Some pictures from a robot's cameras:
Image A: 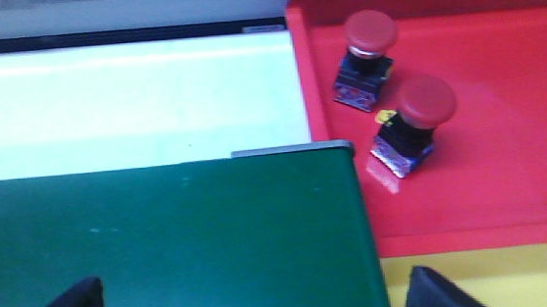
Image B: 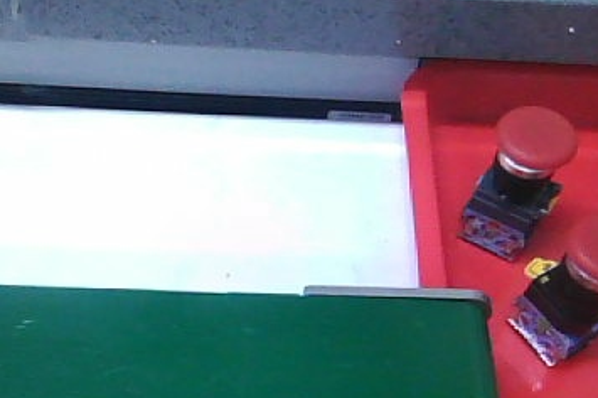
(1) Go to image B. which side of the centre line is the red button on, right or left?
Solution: Right
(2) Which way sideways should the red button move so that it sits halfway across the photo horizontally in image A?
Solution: Left
